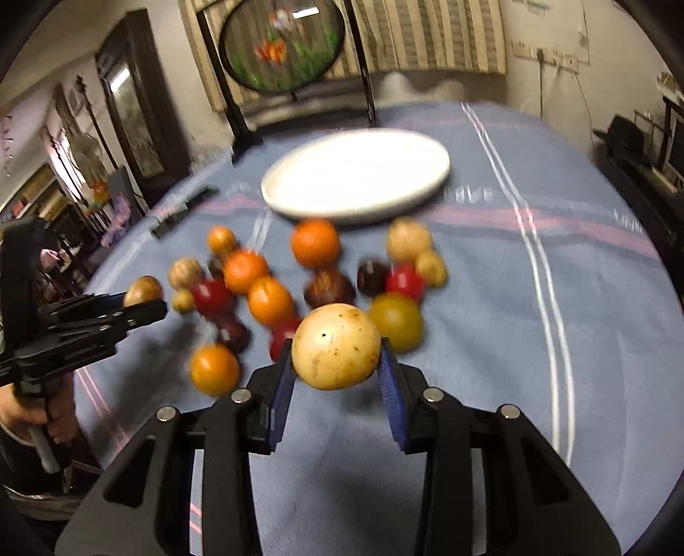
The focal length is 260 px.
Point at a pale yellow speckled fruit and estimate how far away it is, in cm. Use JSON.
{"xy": [337, 355], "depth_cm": 9.4}
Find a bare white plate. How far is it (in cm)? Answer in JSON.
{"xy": [354, 175], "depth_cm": 35.4}
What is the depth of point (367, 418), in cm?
14.9
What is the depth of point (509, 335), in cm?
16.0
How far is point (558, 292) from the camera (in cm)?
16.7
